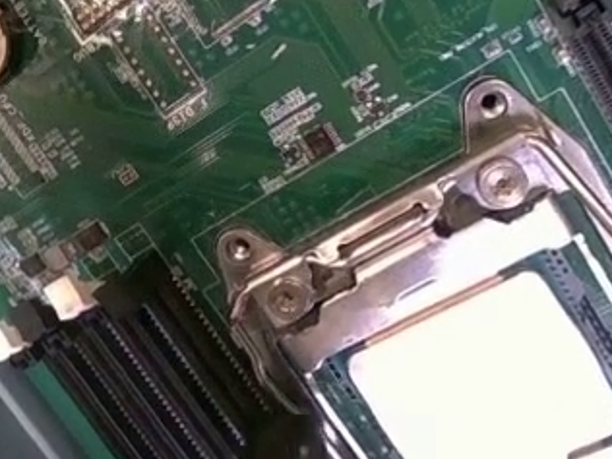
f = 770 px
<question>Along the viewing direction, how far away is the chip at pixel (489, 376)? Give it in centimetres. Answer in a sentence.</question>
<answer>In this image, the depth of the chip at pixel (489, 376) is roughly 15.1 centimetres.</answer>
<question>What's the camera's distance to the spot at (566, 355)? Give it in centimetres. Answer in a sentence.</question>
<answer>From the lens, the spot at (566, 355) is about 14.8 centimetres away.</answer>
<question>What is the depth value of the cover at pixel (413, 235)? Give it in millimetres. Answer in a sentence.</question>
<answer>The z-distance from the camera to the cover at pixel (413, 235) is 145 millimetres.</answer>
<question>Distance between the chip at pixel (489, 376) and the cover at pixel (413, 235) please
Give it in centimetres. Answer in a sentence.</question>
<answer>The straight-line distance between the chip at pixel (489, 376) and the cover at pixel (413, 235) is 3.2 centimetres.</answer>
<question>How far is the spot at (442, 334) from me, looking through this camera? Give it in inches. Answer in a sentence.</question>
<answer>Seen from the camera, the spot at (442, 334) lies at a depth of 5.9 inches.</answer>
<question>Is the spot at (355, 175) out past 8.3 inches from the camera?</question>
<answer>nope</answer>
